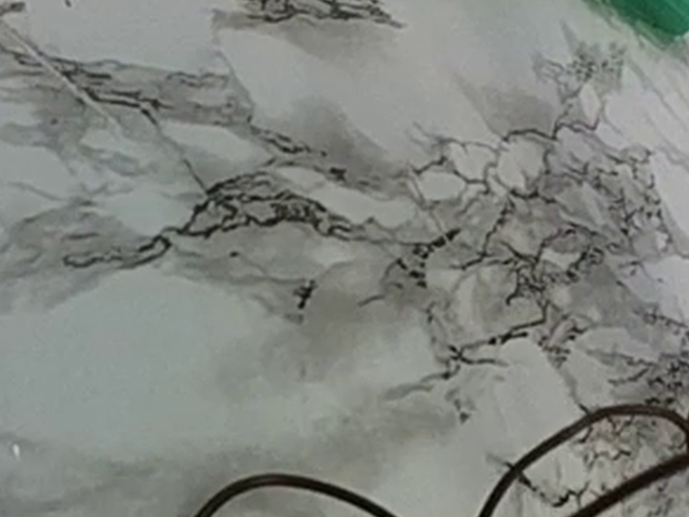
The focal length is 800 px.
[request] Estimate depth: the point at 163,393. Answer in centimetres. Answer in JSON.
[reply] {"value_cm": 12.2}
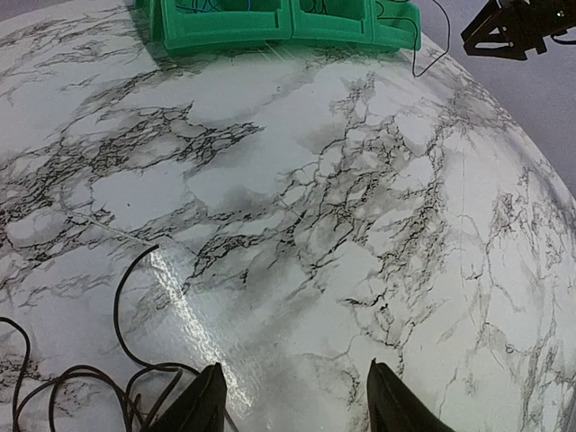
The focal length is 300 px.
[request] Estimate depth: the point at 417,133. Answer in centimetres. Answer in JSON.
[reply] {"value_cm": 28.6}
